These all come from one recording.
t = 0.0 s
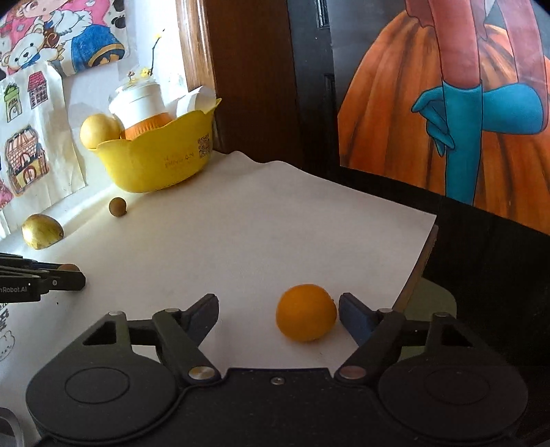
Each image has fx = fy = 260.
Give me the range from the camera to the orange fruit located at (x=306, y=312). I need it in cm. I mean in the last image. 13.6 cm
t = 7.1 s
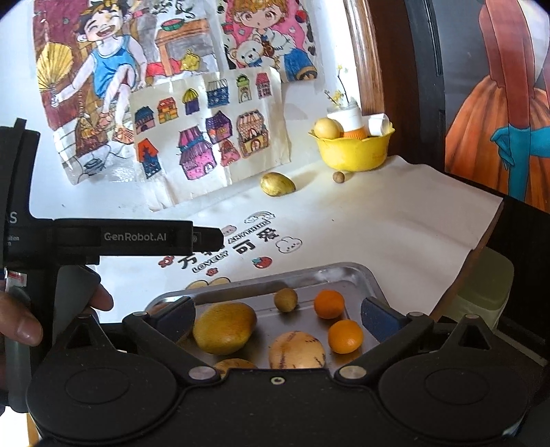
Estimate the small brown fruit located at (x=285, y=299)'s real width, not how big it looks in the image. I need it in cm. 2.8 cm
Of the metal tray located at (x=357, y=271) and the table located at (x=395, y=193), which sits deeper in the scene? The table
